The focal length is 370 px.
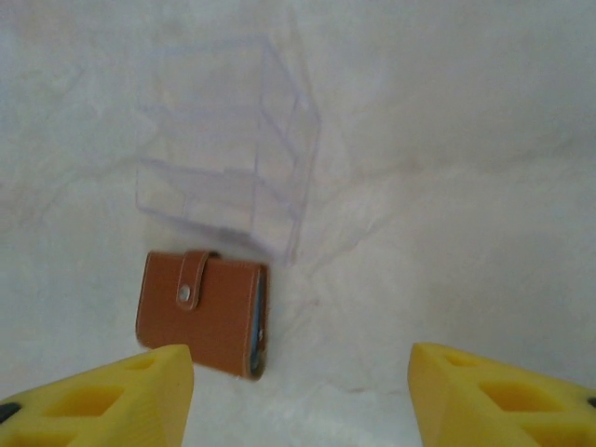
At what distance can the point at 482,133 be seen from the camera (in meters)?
0.184

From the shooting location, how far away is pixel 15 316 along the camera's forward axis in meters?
0.421

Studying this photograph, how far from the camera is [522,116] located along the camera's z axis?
175 millimetres

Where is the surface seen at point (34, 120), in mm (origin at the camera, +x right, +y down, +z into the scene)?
(-308, -124, 432)

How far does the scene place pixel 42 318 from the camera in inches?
15.36

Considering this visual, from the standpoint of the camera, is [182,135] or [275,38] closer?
[275,38]

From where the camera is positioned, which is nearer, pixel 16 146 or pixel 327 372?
pixel 327 372

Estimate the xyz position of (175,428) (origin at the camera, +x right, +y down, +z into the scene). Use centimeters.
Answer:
(-2.7, 4.6, 8.3)

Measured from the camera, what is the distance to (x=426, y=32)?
20.2cm

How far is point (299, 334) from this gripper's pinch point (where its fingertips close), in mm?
140

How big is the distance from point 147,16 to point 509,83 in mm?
313

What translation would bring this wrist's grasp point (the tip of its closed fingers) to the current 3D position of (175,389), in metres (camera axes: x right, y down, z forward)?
(-0.028, 0.002, -0.011)

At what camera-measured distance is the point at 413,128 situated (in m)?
0.202

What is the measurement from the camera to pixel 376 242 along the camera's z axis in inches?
8.18

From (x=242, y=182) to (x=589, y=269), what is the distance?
0.660 ft

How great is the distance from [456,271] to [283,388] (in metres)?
0.129

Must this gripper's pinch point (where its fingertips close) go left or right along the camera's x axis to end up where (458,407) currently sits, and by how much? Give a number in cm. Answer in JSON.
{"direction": "right", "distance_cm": 2.9}

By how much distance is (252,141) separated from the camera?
25.9 centimetres

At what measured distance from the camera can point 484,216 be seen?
0.181 meters

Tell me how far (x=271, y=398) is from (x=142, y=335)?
10.7 centimetres

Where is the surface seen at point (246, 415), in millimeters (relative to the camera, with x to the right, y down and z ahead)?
(-32, 128, 245)

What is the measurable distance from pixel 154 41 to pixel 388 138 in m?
0.245

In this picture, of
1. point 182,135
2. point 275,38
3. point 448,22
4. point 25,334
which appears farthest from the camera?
point 25,334

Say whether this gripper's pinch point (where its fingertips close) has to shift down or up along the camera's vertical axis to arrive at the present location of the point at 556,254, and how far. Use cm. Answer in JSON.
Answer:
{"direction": "up", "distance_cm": 2.2}

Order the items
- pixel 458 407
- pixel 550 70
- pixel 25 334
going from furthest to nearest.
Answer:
pixel 25 334, pixel 550 70, pixel 458 407

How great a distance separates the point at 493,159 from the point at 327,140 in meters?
0.094

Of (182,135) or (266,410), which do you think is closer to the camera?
(266,410)
